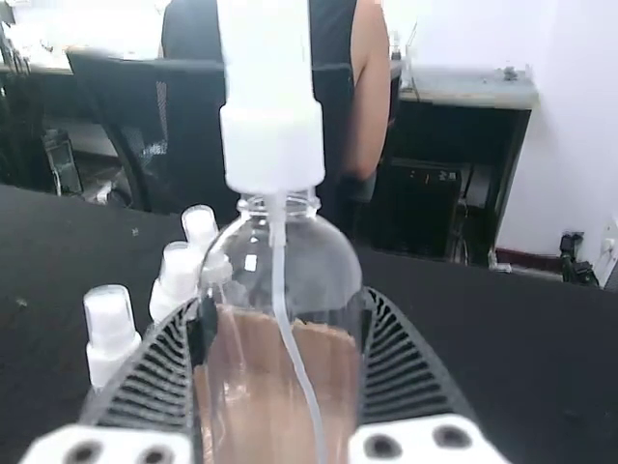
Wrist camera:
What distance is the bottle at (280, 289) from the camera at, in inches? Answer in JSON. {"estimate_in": 4.2}
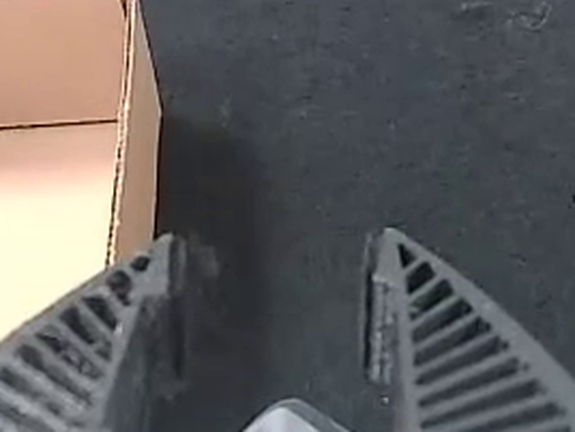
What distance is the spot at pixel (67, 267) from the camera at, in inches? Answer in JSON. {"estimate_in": 10.2}
